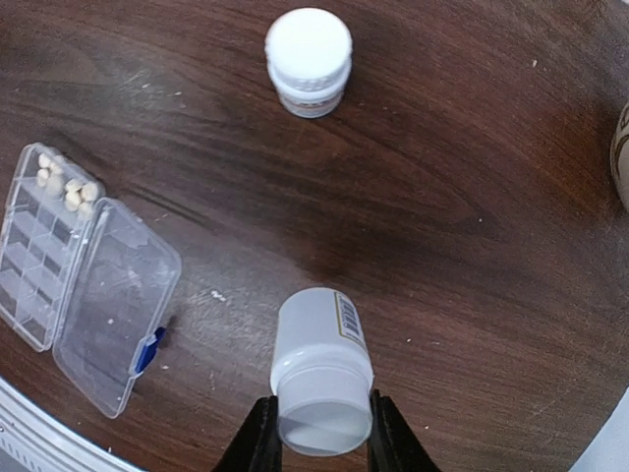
Question: Please estimate how far the point at <89, 317> lies from the point at <271, 108>.
A. 171 mm
B. 280 mm
C. 458 mm
Answer: A.

Question: The point at <374, 220> — depth?
A. 49 mm
B. 91 mm
C. 170 mm
D. 26 mm
Answer: C.

Question: Tell me the distance between the camera and the point at <248, 198>.
A. 167 mm
B. 344 mm
Answer: A.

Question: the depth at the point at <258, 237>?
A. 267 mm
B. 171 mm
Answer: B.

Question: Can you tell how far the point at <271, 108> is from the camera?
A. 100 mm
B. 62 mm
C. 161 mm
D. 38 mm
Answer: C.

Question: What's the spatial distance between the point at <147, 361> and the point at <248, 198>?
A. 109 mm
B. 225 mm
C. 465 mm
Answer: A.

Question: What's the camera depth reading for the point at <89, 317>?
A. 49 mm
B. 26 mm
C. 93 mm
D. 175 mm
Answer: D.

Question: How much distance lies between the point at <155, 379> and the point at <374, 220>, point to point?
A. 168 mm
B. 113 mm
Answer: A.

